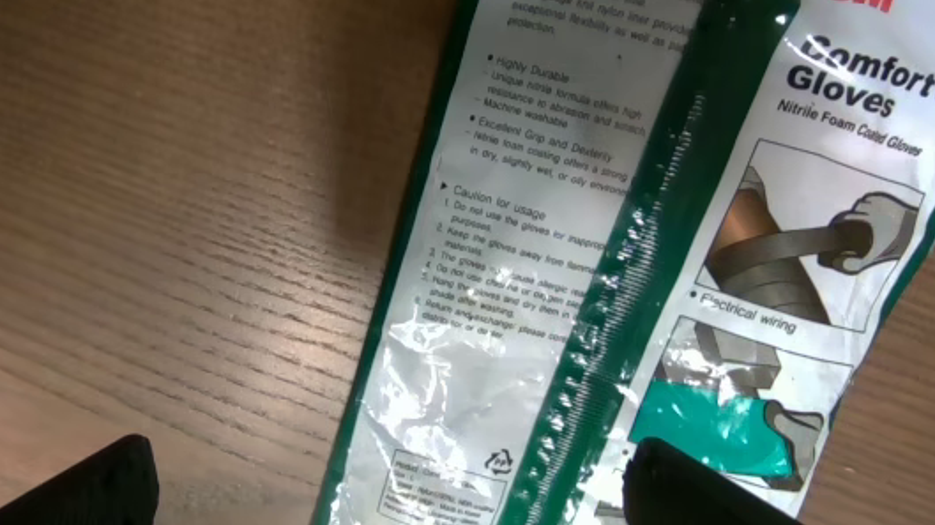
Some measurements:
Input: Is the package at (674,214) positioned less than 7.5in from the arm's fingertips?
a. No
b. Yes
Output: b. Yes
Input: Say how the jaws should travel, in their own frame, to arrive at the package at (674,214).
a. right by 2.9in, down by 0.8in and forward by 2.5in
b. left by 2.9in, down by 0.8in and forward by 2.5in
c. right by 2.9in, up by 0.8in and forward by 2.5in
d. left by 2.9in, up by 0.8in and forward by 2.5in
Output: c. right by 2.9in, up by 0.8in and forward by 2.5in
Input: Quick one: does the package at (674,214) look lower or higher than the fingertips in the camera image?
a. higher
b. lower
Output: a. higher
